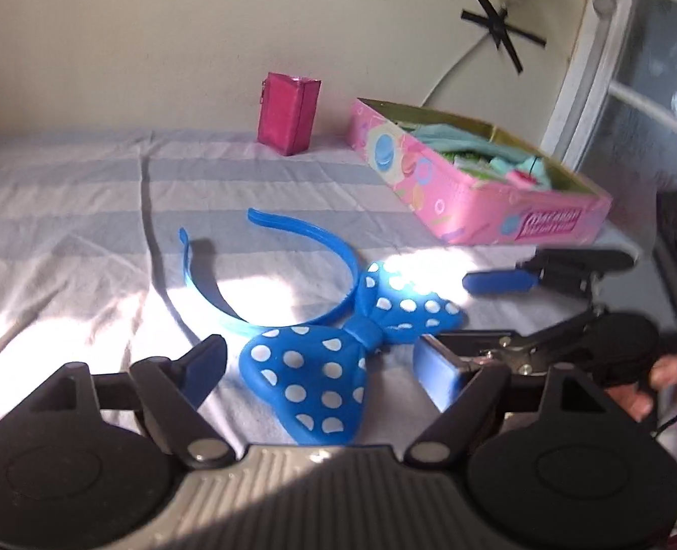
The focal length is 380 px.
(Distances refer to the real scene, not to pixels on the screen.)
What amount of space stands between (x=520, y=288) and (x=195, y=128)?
0.444 metres

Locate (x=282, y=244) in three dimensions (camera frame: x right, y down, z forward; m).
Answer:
(-0.042, -0.023, 0.282)

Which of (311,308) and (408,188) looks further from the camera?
(408,188)

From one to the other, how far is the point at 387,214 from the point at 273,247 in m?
0.131

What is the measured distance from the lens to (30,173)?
11.13 inches

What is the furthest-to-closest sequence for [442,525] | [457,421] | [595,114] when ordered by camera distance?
[595,114]
[457,421]
[442,525]

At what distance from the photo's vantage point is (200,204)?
30.1cm

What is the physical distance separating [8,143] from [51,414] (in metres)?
0.489

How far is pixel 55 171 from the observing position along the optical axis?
0.968ft

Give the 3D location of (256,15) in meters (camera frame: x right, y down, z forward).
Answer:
(-0.101, -0.332, 0.390)

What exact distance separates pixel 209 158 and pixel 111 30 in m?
0.226

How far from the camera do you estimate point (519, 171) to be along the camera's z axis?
440mm

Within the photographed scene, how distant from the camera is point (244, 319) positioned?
21.5cm

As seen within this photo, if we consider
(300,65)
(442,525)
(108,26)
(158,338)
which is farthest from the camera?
(300,65)

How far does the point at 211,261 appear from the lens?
24.8cm

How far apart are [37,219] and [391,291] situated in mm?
287

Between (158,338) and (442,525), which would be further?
(158,338)

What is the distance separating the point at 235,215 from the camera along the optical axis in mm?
300

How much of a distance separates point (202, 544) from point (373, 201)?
35.6cm

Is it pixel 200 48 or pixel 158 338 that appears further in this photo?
pixel 200 48

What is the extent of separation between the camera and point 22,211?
23.4 centimetres

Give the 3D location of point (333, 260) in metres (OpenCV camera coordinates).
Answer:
(-0.004, -0.011, 0.280)

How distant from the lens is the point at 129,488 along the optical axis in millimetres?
48
